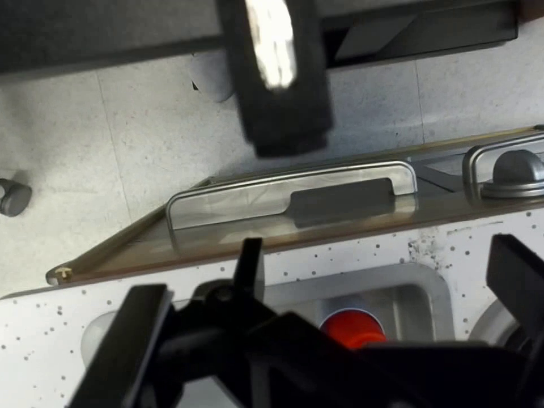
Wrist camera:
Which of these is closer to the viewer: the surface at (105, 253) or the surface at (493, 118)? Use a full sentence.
Between the surface at (493, 118) and the surface at (105, 253), the nearer to the camera turns out to be the surface at (105, 253).
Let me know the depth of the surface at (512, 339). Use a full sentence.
As far as I can tell, the surface at (512, 339) is 26.6cm from the camera.
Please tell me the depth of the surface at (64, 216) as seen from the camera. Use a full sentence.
As far as I can tell, the surface at (64, 216) is 89.3cm from the camera.
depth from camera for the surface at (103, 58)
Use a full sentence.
The camera's distance to the surface at (103, 58) comes out to 11.9cm.
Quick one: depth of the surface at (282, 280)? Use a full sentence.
The surface at (282, 280) has a depth from the camera of 28.1cm.
